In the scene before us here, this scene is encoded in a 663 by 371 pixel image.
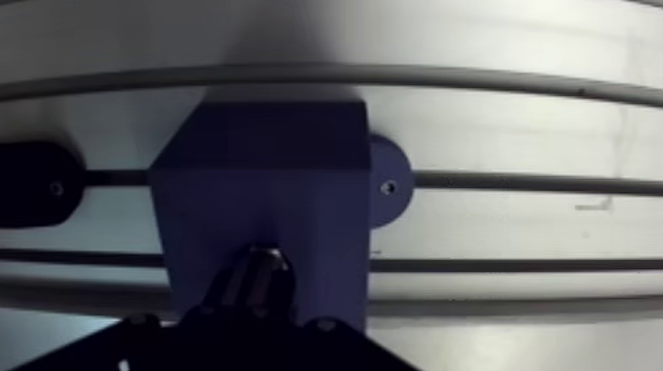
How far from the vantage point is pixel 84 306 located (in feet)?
0.91

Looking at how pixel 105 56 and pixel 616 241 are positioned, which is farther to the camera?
pixel 616 241

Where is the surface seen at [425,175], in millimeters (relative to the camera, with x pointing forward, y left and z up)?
(246, -44, 5)

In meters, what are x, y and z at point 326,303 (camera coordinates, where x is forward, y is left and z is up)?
(0.186, 0.002, -0.043)

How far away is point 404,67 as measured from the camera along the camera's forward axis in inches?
8.73

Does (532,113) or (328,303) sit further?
(532,113)

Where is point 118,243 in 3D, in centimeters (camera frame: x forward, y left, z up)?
(26.3, 11.5, -3.0)

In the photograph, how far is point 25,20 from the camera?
8.18 inches

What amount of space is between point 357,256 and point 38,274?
21.3 centimetres

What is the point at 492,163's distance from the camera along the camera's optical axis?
23.6cm

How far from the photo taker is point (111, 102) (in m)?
0.23

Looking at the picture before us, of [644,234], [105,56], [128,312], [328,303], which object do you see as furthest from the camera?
[128,312]

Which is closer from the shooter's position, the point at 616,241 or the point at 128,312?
the point at 616,241

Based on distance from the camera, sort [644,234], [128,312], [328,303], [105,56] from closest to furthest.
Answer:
[328,303], [105,56], [644,234], [128,312]

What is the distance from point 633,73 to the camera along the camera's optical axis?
0.21 metres

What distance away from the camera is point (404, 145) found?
0.23 m

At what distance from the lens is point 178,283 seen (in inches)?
7.25

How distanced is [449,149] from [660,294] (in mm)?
176

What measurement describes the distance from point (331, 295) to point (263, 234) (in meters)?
0.03

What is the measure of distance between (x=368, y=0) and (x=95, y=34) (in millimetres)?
122

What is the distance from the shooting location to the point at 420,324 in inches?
10.67

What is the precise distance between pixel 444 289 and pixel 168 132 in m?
0.16

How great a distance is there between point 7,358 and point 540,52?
1.228 feet
